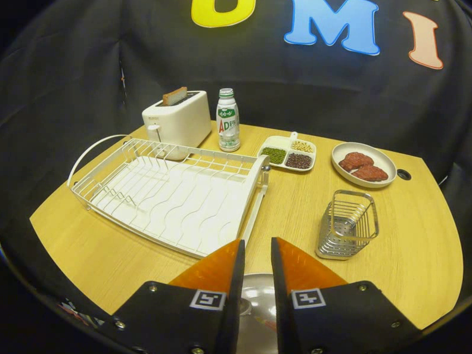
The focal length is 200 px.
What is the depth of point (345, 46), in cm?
52.4
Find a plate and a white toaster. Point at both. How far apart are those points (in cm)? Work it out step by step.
Plate: pixel (280, 142), depth: about 60.5 cm
White toaster: pixel (177, 123), depth: about 45.0 cm
Offset across the image: about 27.6 cm
Depth offset = 60.5 - 45.0 = 15.5 cm
Distance = sqrt(offset across the image^2 + depth offset^2) = sqrt(27.6^2 + 15.5^2) = 31.7 cm
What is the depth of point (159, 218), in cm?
33.5
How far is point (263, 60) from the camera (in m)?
0.621
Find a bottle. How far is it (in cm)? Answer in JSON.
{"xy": [227, 114], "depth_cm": 49.2}
